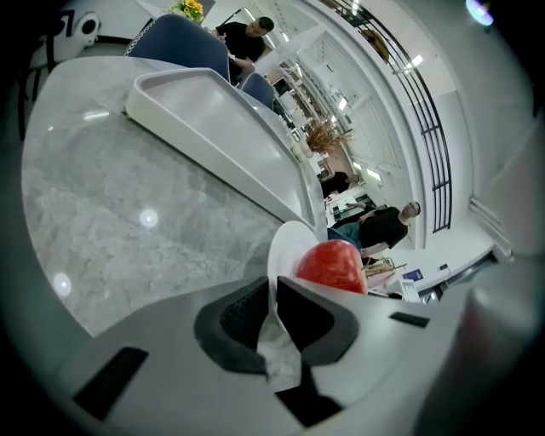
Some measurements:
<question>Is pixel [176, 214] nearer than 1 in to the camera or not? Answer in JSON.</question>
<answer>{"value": false}</answer>
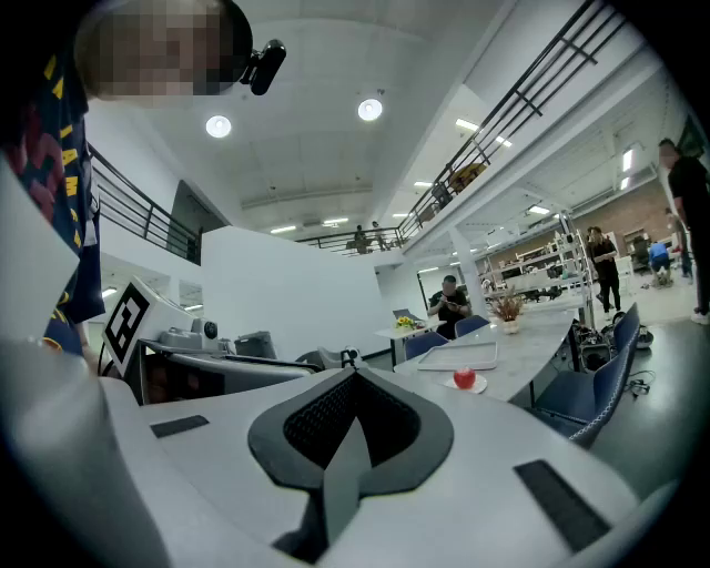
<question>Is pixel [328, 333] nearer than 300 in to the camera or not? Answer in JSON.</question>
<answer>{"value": true}</answer>
